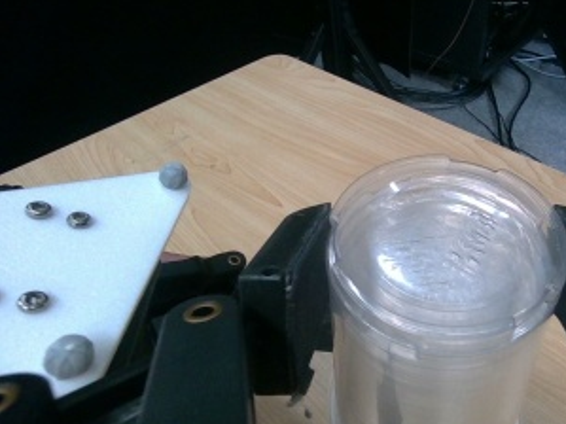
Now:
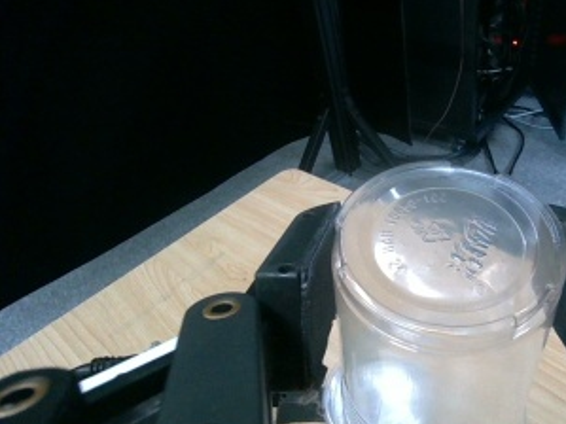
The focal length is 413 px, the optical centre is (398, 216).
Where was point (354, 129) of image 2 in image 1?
[351, 53]
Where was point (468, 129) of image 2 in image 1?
[474, 67]
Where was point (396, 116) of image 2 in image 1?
[398, 40]
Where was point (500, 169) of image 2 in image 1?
[503, 113]
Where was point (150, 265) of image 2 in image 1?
[92, 142]
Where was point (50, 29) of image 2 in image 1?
out of view
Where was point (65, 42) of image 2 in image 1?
out of view
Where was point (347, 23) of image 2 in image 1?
out of view
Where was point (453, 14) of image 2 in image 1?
out of view
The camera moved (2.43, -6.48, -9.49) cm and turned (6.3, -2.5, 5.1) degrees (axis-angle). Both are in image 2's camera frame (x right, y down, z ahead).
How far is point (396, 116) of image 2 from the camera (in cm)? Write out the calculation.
Match in image 1: (398, 40)
Lens distortion: small
Without the rotation = (398, 40) rotated by (-6.3, 2.5, -5.1) degrees = (403, 91)
Disparity in y = 91 − 116 = -25 px
Pixels from centre = 91 − 216 = -125 px
Depth = (focal length × move down − pixels from centre × move ahead) ÷ disparity = (413 × (-6.48) − (-125) × (-9.49)) ÷ (-25) = (-2676.24 − 1186.25) ÷ (-25) = -3862.49 ÷ (-25) = 154.5 cm
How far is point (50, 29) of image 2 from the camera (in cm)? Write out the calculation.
Match in image 1: out of view, so can't triangulate
Estimated depth ≈ 95.6 cm
